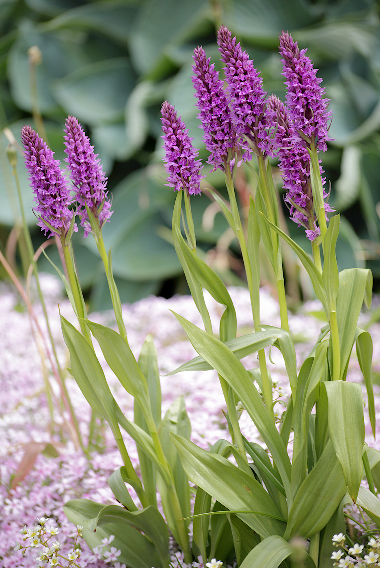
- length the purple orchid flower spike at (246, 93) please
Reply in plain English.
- I make the purple orchid flower spike at (246, 93) about 4.0 inches.
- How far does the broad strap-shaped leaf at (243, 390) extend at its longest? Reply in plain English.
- Best guess, 6.6 inches.
